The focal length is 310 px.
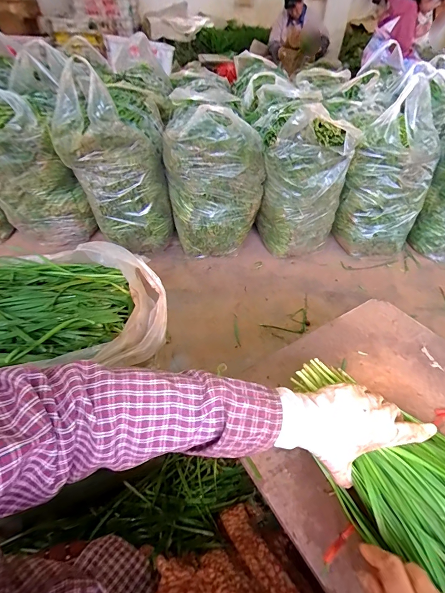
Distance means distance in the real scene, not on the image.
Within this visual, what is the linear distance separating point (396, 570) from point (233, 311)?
850 millimetres

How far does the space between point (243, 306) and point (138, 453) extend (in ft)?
2.70

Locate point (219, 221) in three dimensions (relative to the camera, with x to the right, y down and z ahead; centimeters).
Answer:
(-1.1, -27.6, 116.0)

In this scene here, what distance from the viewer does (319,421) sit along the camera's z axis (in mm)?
335

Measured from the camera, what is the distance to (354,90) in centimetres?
139.5

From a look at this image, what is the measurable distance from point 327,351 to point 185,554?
44.1 centimetres

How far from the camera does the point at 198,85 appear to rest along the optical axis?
147.7 cm

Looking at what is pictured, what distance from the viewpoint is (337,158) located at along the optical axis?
1054 mm

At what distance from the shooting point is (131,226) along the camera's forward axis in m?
1.17

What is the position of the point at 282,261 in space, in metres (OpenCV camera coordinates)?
(0.247, -0.142, 1.286)

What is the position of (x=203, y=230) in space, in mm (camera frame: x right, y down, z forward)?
(-70, -247, 1178)

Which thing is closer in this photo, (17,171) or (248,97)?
(17,171)

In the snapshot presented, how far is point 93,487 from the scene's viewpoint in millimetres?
637

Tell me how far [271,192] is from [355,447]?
995 millimetres

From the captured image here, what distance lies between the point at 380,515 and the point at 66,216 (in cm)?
129.2

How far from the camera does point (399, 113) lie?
1.01 metres

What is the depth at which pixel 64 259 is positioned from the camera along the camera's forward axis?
0.67 metres

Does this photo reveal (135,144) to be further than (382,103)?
No

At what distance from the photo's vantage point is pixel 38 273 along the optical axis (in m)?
0.66

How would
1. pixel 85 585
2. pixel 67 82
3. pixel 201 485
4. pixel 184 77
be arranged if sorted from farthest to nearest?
pixel 184 77 → pixel 67 82 → pixel 201 485 → pixel 85 585

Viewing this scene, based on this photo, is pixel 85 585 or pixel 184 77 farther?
pixel 184 77

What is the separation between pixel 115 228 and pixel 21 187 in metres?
0.34

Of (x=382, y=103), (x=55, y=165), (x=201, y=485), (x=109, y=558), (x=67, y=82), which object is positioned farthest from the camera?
(x=382, y=103)
